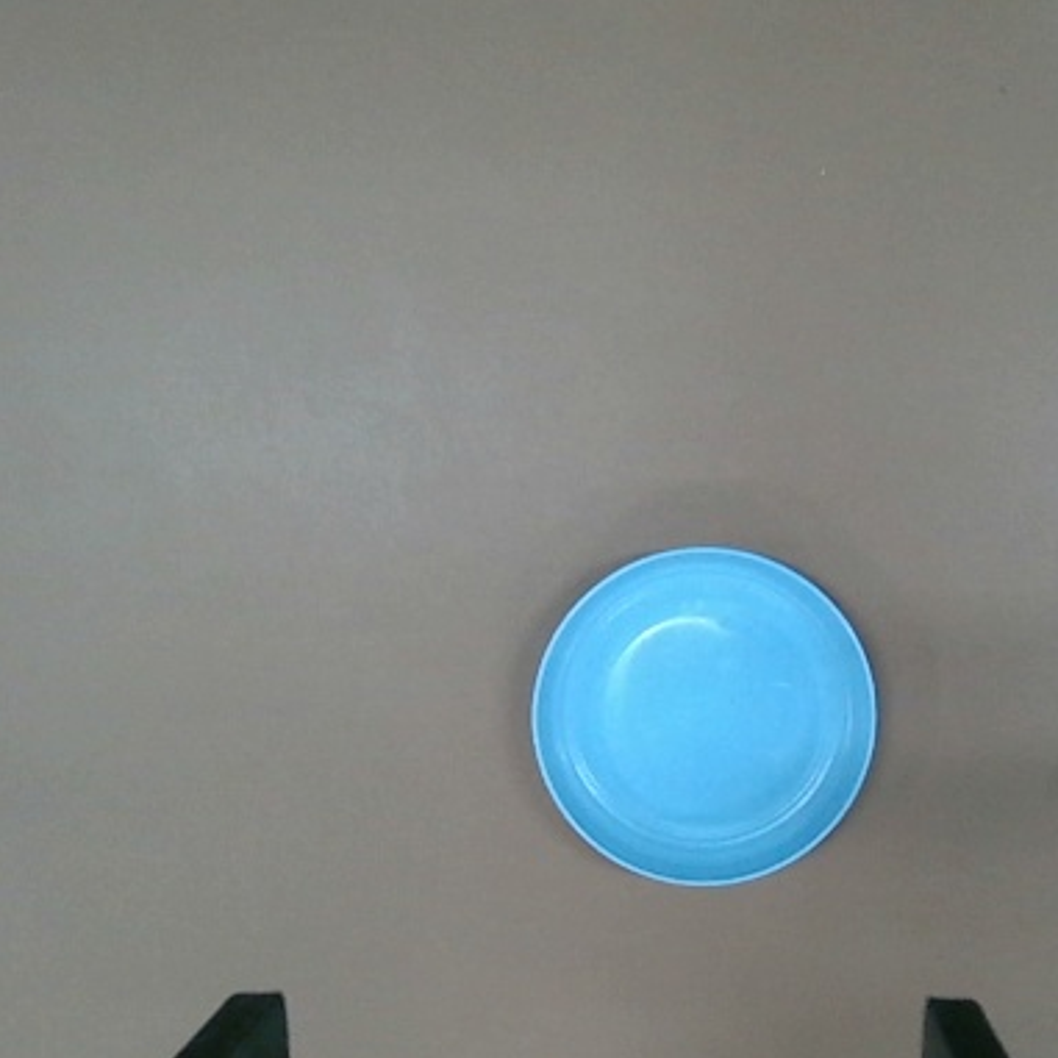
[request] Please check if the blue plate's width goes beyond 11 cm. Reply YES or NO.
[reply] YES.
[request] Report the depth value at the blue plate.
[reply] ~64.7 cm.
